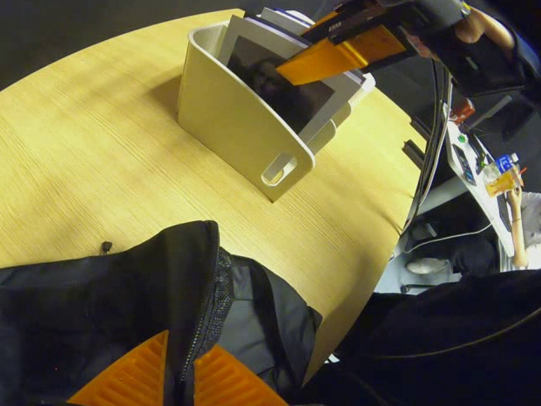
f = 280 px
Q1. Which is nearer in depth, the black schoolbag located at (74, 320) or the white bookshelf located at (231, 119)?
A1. The black schoolbag.

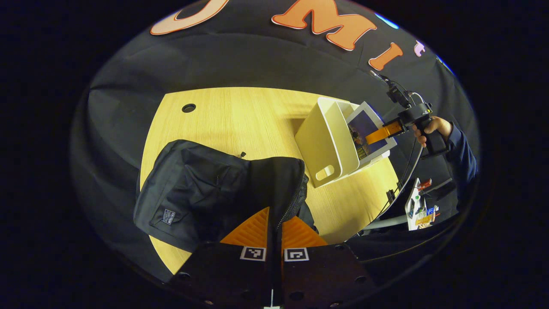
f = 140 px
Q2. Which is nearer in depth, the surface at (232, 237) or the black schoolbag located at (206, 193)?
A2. The surface at (232, 237).

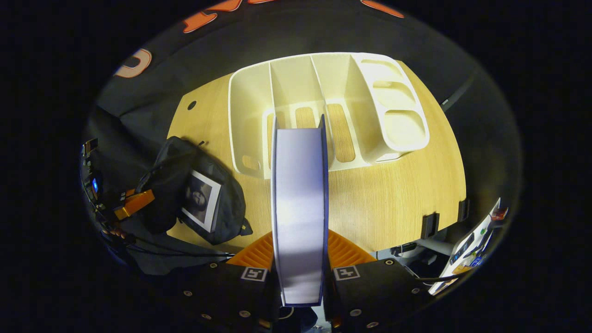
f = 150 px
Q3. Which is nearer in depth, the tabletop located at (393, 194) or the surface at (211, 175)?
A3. The tabletop located at (393, 194).

